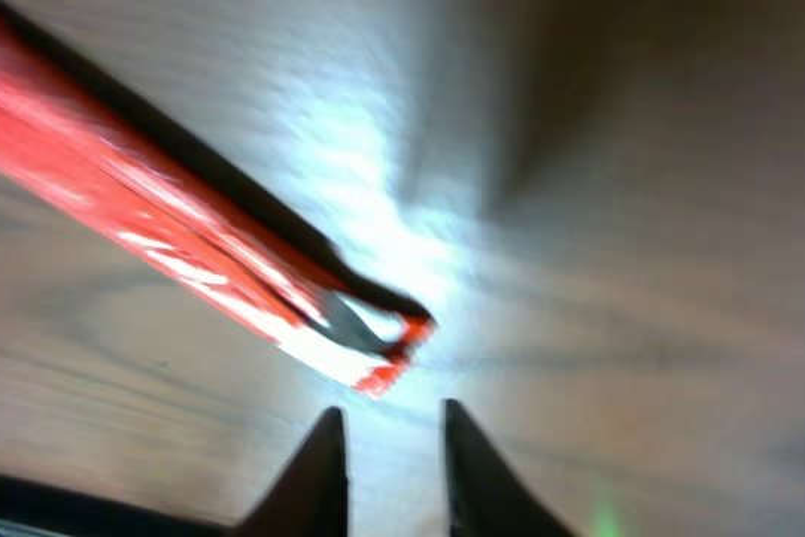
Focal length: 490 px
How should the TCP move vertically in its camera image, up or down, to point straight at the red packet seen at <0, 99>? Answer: Pointing the TCP at the red packet seen at <0, 99> means moving it in the image up.
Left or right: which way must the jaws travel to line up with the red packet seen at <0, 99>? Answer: Measured against the claw, the red packet seen at <0, 99> lies left.
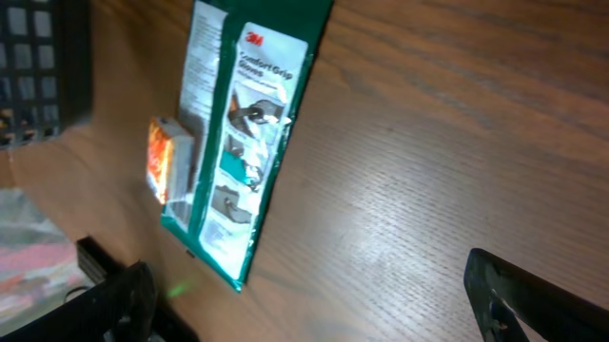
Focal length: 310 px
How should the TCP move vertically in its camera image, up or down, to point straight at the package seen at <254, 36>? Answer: Pointing the TCP at the package seen at <254, 36> means moving it in the image up.
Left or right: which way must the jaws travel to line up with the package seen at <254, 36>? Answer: Measured against the claw, the package seen at <254, 36> lies left.
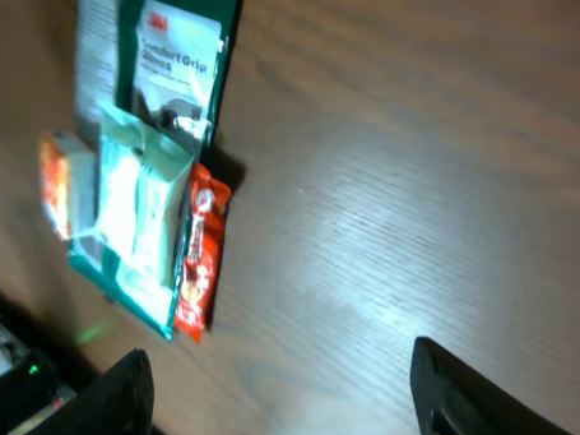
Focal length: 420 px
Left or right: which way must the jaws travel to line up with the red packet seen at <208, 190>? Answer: Measured against the claw, the red packet seen at <208, 190> lies left.
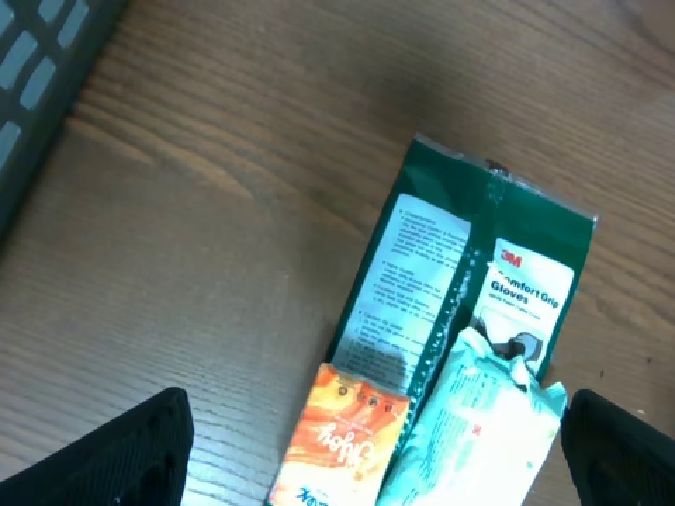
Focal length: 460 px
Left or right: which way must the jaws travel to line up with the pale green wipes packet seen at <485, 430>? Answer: Measured against the claw, the pale green wipes packet seen at <485, 430> lies right.
